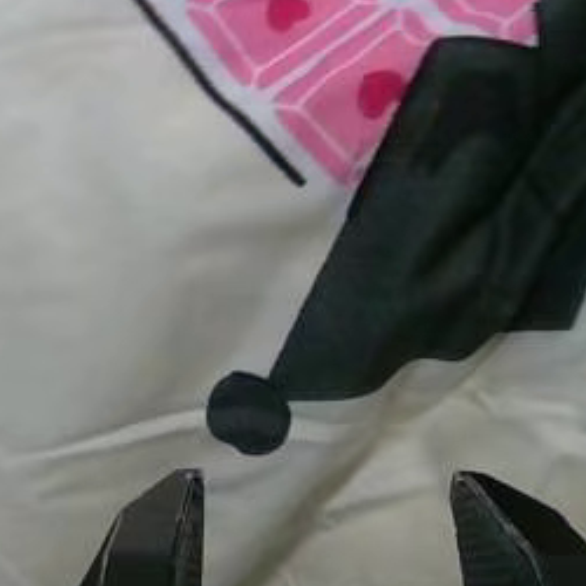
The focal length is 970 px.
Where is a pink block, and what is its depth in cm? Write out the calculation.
Pixel: (336, 106)
Edge pixels: (307, 150), (428, 29)
Span in the image = √((428 − 307)² + (150 − 29)²) = 171 px
Physical span ≈ 3.3 cm
Depth = focal length × physical span ÷ span in the image = 970 × 3.3 ÷ 171 = 18.7 cm
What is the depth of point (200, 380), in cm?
20.4
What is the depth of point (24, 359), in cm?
20.4
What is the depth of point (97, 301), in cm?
19.9
